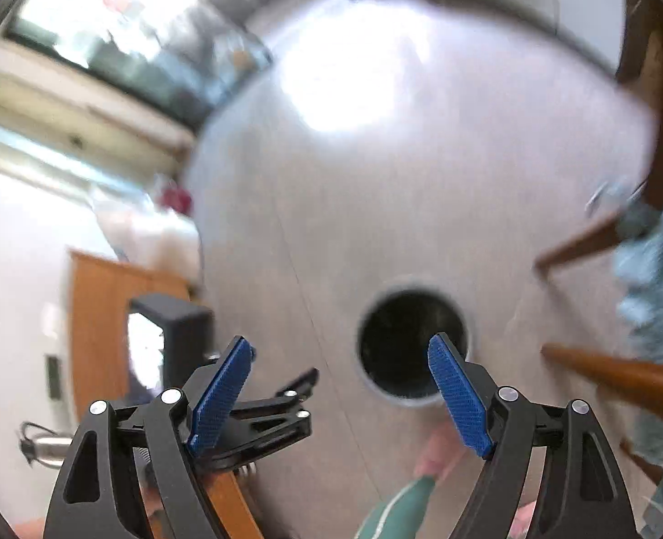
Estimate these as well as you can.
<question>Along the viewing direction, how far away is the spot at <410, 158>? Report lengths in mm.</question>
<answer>647 mm.</answer>
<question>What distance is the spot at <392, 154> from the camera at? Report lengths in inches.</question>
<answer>26.6 in.</answer>
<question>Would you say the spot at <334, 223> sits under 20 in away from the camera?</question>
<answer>Nope.</answer>
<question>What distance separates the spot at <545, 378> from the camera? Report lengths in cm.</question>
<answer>39.3 cm.</answer>
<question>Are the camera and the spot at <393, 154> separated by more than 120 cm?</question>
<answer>Nope.</answer>
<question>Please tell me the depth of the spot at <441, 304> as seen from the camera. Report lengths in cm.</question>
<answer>49.8 cm.</answer>
